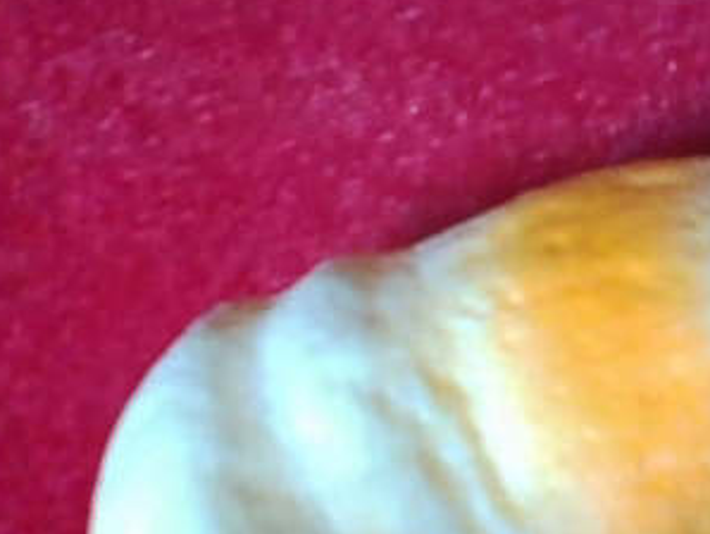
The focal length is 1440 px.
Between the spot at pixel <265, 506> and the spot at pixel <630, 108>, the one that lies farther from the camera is the spot at pixel <630, 108>.
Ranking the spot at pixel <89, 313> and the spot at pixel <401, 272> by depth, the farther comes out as the spot at pixel <89, 313>.
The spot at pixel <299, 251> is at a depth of 15 cm.
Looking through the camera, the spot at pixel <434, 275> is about 11 cm away.
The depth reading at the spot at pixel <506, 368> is 10 cm.
